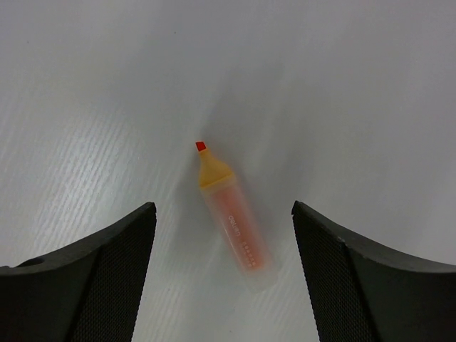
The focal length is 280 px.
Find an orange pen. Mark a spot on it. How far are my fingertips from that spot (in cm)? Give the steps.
Where the fingertips would meet: pixel (223, 210), depth ≈ 14.9 cm
Orange pen: pixel (225, 199), depth ≈ 17.9 cm
Ahead = object depth - fingertip depth = 17.9 - 14.9 = 3.0 cm
Right of the fingertips ≈ 0.1 cm
Down from the fingertips ≈ -0.3 cm
Distance = √(ahead² + right² + down²) = √(3.0² + 0.1² + (-0.3)²) = 3.0 cm
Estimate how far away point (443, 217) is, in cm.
20.4
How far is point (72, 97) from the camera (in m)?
0.167
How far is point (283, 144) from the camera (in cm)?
18.4
